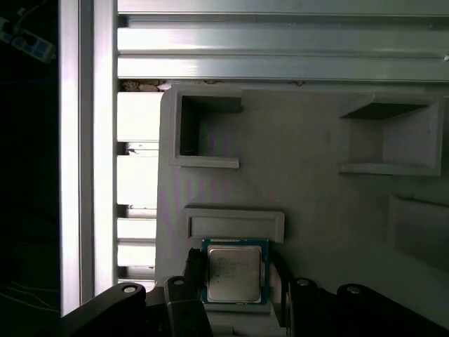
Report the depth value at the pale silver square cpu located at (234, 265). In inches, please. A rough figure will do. about 6 inches
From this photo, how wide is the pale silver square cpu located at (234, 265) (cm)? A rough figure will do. about 3 centimetres
